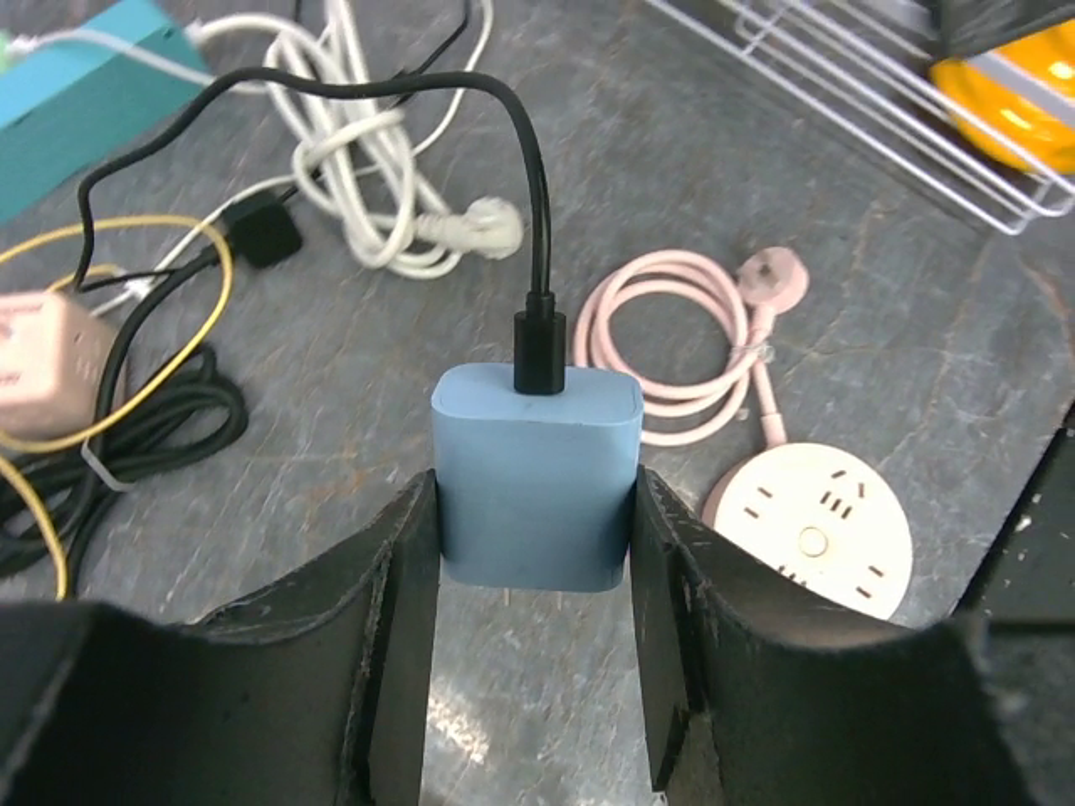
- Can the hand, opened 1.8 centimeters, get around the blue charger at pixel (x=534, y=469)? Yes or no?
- no
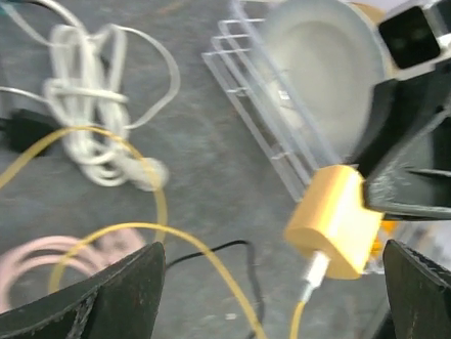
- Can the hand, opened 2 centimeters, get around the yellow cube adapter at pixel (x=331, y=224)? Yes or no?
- no
